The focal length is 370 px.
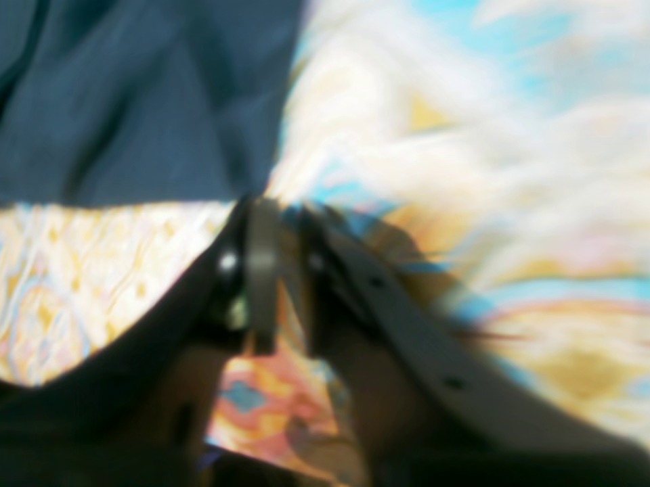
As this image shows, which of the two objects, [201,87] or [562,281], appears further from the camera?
[201,87]

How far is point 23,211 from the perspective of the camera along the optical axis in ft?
0.646

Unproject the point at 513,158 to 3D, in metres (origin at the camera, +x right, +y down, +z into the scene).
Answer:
(0.045, -0.020, 0.095)

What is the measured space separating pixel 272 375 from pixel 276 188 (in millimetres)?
66

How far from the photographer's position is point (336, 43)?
0.363 ft

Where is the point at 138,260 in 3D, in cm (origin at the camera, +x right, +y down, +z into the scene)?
(-8.5, 0.8, 16.0)

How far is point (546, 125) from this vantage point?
9.1cm

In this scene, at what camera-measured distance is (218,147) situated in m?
0.125

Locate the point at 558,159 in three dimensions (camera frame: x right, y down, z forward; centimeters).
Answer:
(5.3, -1.9, 9.1)

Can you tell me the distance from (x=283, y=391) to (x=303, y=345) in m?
0.023

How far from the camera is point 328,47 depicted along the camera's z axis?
0.112 meters

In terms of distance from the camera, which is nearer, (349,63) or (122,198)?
(349,63)

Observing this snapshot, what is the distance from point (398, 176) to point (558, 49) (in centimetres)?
4.4

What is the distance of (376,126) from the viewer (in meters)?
0.108

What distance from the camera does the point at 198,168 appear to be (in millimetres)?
129

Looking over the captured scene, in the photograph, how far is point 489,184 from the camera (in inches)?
3.85

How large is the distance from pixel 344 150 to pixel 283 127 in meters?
0.024

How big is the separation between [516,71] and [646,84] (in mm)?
24

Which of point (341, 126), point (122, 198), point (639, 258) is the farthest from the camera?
point (122, 198)

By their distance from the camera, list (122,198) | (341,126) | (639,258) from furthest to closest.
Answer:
(122,198), (341,126), (639,258)

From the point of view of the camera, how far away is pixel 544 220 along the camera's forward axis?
94 mm

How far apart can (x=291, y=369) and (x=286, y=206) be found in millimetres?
56

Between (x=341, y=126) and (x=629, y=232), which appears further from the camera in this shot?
(x=341, y=126)
